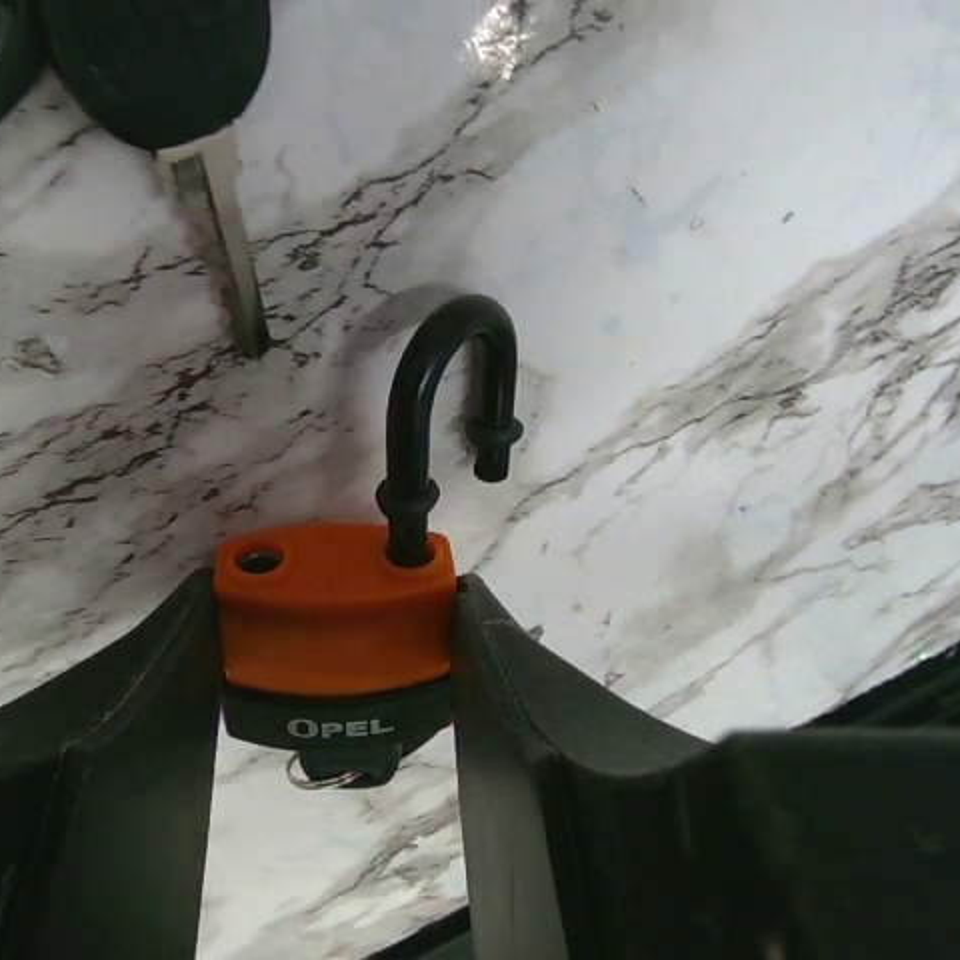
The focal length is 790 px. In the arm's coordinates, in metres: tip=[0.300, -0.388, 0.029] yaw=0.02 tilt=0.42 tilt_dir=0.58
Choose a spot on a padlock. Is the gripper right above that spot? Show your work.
Padlock: at (337, 611)
Where the gripper would land: (342, 588)
Offset right in the picture ≈ -0.006 m
Offset up in the picture ≈ 0.010 m (measured parallel to the ground, though from here the point appears below the landing spot)
Picture right, in the arm's axes = (cos(yaw), sin(yaw)) = (cos(0.02), sin(0.02)) = (1.000, 0.020)
Picture up, in the arm's axes = (-sin(yaw), cos(yaw)) = (-0.020, 1.000)
Move = offset right × picture right + offset up × picture up = -0.006 × (1.000, 0.020) + 0.010 × (-0.020, 1.000) = (-0.006, 0.010) m
New position = tip + move = (0.300, -0.388) + (-0.006, 0.010) = (0.294, -0.378) m
Length of the move = √((-0.006)² + 0.010²) = 0.012 m
Lined up (within 0.02 m)? 0.012 < 0.02, so yes
